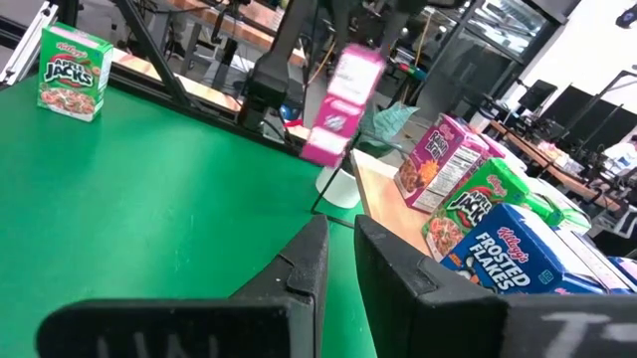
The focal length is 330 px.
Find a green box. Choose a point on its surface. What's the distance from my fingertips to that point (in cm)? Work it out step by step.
Where the fingertips would meet: pixel (349, 233), depth ≈ 10.9 cm
Green box: pixel (76, 54), depth ≈ 45.8 cm
Ahead = object depth - fingertip depth = 45.8 - 10.9 = 34.9 cm
Right of the fingertips ≈ -35.4 cm
Down from the fingertips ≈ -19.4 cm
Straight-line distance = √(ahead² + right² + down²) = √(34.9² + (-35.4)² + (-19.4)²) = 53.4 cm
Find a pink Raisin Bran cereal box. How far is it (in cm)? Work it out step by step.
Position in the image: (361, 63)
Opposite edges: (320, 163), (367, 48)
Size in the image = √((367 - 320)² + (163 - 48)²) = 124 px
Physical size ≈ 12.5 cm
Distance from the camera = focal length × physical size / size in the image = 330 × 12.5 / 124 = 33.3 cm
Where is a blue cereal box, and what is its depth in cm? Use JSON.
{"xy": [512, 255], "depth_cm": 21.7}
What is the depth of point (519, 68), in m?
4.842
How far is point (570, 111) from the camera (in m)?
3.546
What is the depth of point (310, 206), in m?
0.612
